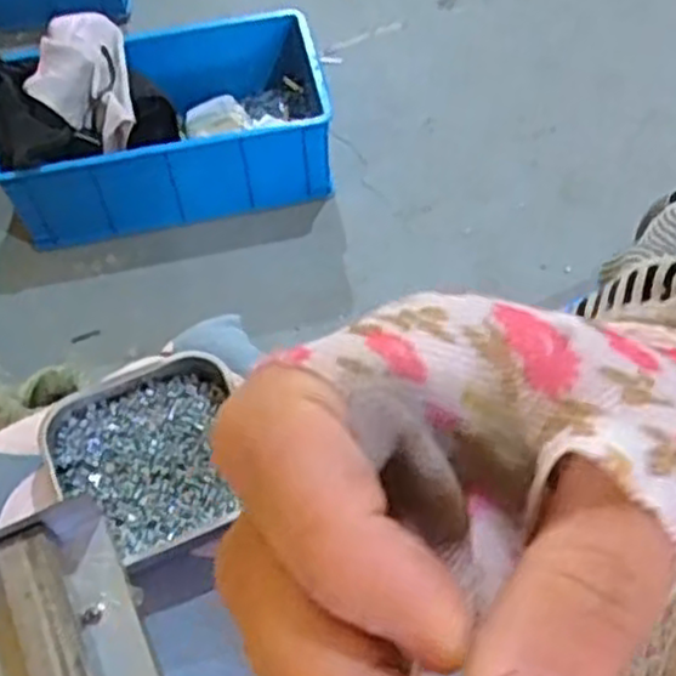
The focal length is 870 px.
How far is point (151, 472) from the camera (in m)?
0.771
